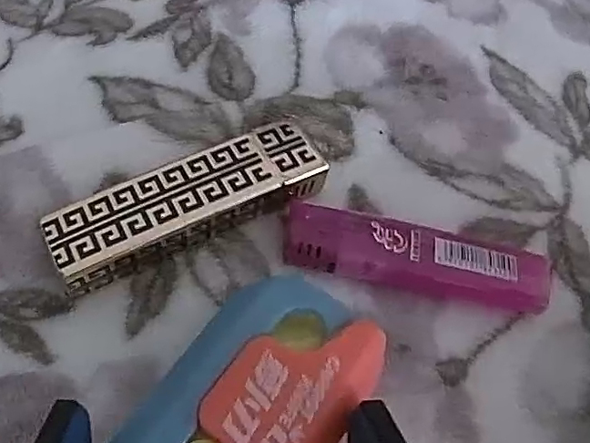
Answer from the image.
Operator: Would 'it's to the left of the magenta lighter at (418,263)' be a correct hint for locating the gold-and-black patterned lighter at (186,213) in this photo? Format: JSON
Robot: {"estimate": "yes"}
Operator: If the gold-and-black patterned lighter at (186,213) were shoved sideways into the magenta lighter at (418,263), which side of the gold-and-black patterned lighter at (186,213) would take the hit, left or right, as the camera sees it? Format: JSON
Robot: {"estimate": "right"}
Operator: Tearing strips off a print of this image starting at its bottom, which of the coral-and-blue toy cutter or the magenta lighter at (418,263) is torn away first? Format: JSON
Robot: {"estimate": "the coral-and-blue toy cutter"}
